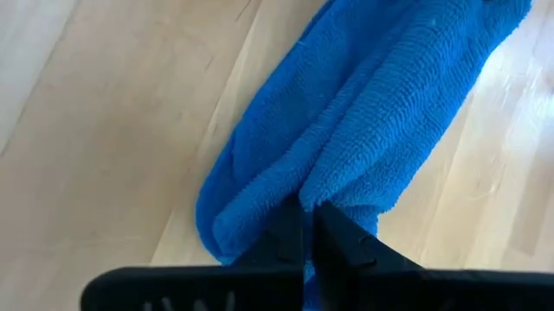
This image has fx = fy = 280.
For this image, determine the depth of the blue towel at column 305, row 198. (Unit: cm)
Answer: 9.5
Which is the far one, pixel column 456, row 138 or pixel column 508, row 199?
Answer: pixel column 508, row 199
Say the depth of pixel column 168, row 288. (Unit: cm)
Answer: 3.5
I want to know how far pixel column 211, row 296 is from the camera. (Unit: cm)
Answer: 3.6
Nearer to camera: pixel column 376, row 32, or pixel column 272, row 246?
Answer: pixel column 272, row 246
Camera distance of pixel column 306, row 92? (Unit: cm)
Answer: 10.7
Measure pixel column 508, row 199 to the blue towel at column 305, row 198, straight line. (Unit: cm)
Answer: 13.6
